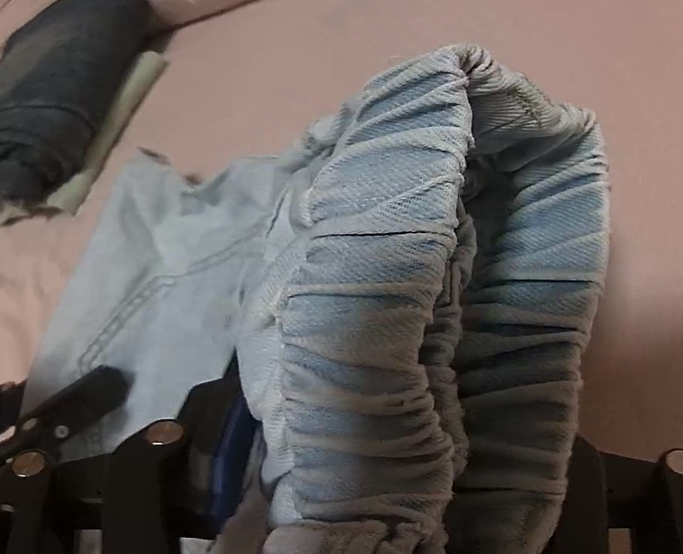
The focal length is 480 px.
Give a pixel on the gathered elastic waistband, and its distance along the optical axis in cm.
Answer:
(435,271), 6.6 cm

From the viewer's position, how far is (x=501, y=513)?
0.072 meters

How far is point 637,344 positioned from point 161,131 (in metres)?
0.383

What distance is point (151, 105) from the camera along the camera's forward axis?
42.4 centimetres

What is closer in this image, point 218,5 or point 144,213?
point 144,213

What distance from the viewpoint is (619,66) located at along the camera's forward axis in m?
0.187

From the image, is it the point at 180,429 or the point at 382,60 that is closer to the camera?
the point at 180,429

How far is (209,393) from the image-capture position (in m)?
0.094

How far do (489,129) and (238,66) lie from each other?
0.345m

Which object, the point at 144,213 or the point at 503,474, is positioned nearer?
the point at 503,474

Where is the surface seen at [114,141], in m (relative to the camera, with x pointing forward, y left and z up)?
(0.421, 0.224, 0.127)

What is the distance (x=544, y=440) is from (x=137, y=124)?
17.80 inches

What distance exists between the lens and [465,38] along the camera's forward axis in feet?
0.811

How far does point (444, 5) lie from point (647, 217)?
20.1cm

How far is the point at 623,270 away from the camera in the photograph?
0.492 feet

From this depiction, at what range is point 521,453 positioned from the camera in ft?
0.246

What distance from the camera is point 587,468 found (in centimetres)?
7.0

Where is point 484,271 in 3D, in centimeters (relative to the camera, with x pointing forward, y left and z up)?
(9.4, -2.9, 0.1)
